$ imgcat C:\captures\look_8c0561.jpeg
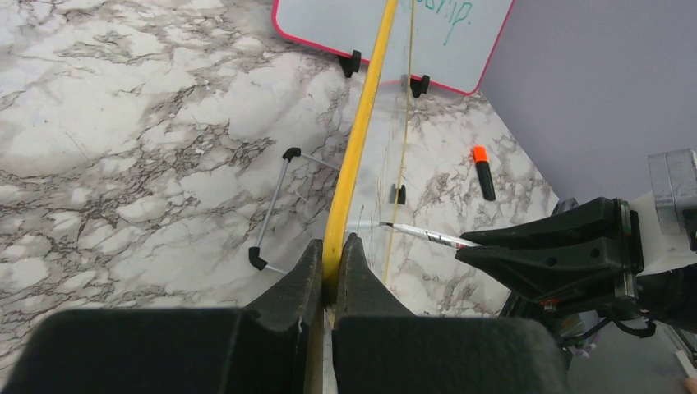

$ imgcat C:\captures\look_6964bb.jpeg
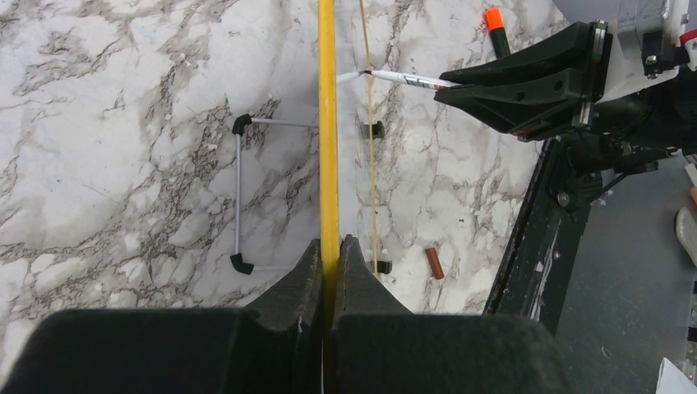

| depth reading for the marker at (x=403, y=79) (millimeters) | 338 |
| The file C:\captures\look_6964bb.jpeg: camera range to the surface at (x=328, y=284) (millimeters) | 94 |
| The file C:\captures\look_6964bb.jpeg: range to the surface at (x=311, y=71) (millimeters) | 412 |
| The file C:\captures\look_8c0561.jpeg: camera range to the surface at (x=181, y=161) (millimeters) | 354 |
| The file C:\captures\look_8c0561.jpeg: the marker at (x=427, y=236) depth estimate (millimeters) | 334 |
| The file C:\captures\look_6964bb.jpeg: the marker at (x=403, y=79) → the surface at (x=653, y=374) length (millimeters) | 737 |
